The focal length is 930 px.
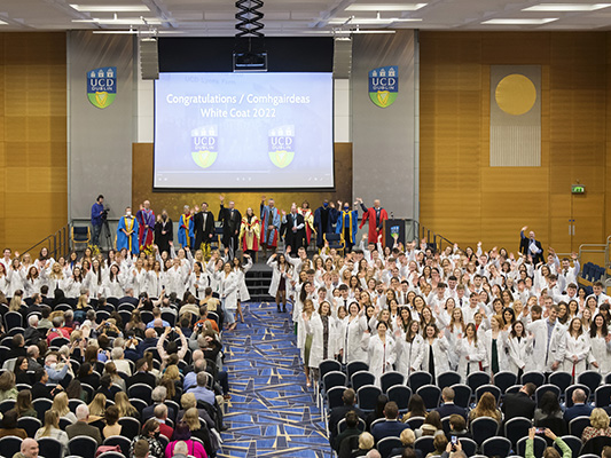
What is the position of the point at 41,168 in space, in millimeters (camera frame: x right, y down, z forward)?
(-7366, -1682, 25948)

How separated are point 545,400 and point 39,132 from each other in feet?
62.6

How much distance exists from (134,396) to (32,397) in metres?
1.20

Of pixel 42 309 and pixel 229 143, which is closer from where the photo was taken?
pixel 42 309

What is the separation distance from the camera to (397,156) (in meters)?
25.4

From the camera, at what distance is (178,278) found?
62.0 feet

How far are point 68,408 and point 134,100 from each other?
16.0 m

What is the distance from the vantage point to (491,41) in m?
26.0

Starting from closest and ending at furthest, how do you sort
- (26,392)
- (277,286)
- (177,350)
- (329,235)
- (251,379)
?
(26,392) < (177,350) < (251,379) < (277,286) < (329,235)

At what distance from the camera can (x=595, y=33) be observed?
85.4 feet

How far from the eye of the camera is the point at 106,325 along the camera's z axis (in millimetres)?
13888

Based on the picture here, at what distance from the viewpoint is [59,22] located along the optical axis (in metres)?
23.0

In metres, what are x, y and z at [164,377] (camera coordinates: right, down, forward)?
(-1.70, 1.79, 11.17)

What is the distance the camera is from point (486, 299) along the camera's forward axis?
15309 millimetres

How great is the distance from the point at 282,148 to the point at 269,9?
5.16m

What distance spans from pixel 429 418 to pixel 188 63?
56.6 ft

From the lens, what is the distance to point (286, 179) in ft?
82.7

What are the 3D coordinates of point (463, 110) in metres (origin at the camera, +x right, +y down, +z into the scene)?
(4.48, -3.36, 26.17)

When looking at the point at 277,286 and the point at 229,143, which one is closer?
the point at 277,286

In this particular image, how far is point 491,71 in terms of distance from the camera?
26.1 metres

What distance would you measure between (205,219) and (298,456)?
11556 millimetres

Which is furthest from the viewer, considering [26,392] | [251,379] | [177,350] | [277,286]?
[277,286]

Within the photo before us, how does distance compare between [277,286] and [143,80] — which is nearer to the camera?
[277,286]
